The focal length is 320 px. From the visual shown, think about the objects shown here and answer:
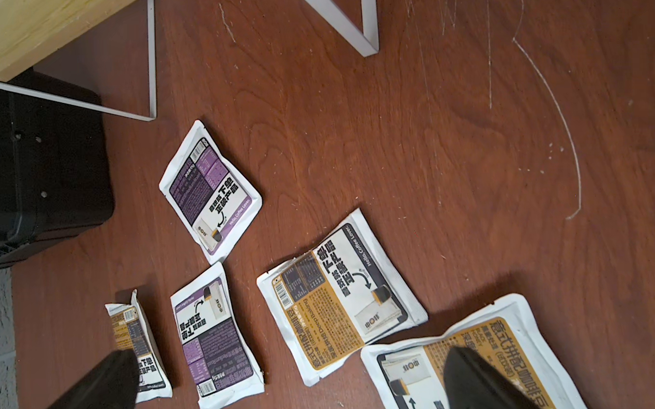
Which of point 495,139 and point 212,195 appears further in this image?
point 212,195

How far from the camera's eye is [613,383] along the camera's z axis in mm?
215

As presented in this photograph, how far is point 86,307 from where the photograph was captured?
0.45 metres

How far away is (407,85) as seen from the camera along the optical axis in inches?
10.02

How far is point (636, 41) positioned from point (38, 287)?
782 millimetres

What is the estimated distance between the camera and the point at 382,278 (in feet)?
0.86

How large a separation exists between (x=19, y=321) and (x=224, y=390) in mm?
516

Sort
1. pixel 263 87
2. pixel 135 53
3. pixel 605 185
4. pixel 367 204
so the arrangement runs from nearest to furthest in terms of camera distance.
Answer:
pixel 605 185, pixel 367 204, pixel 263 87, pixel 135 53

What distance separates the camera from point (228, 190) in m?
0.32

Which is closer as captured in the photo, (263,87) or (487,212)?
(487,212)

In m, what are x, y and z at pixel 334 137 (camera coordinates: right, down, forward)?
(0.005, -0.055, 0.281)

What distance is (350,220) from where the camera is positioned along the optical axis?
0.27 meters

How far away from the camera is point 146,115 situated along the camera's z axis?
0.39 metres

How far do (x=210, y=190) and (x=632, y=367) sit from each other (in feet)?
1.10

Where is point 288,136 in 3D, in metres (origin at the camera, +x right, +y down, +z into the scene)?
(-0.038, -0.060, 0.300)

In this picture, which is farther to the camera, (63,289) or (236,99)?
(63,289)

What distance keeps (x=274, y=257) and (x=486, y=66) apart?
226mm

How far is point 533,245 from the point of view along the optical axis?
22.8 cm

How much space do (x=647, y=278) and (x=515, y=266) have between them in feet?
0.20

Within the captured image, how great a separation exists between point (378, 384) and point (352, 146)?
177 millimetres

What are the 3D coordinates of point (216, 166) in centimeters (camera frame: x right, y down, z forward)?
(-11.7, -3.7, 32.4)

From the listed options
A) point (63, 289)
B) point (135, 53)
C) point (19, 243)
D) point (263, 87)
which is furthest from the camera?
point (63, 289)

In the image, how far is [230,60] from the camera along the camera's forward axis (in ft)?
1.07
